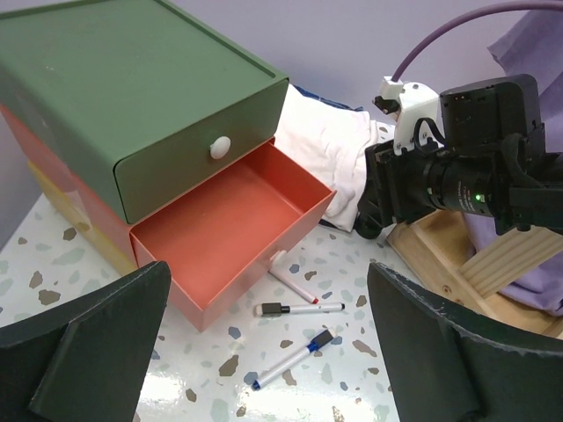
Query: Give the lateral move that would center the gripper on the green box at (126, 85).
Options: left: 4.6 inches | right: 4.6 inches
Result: left: 4.6 inches
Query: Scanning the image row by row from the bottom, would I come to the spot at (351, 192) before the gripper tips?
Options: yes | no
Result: no
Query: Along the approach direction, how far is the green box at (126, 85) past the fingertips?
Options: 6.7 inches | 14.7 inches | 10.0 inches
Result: 6.7 inches
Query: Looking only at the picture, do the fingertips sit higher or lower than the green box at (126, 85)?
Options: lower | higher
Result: lower
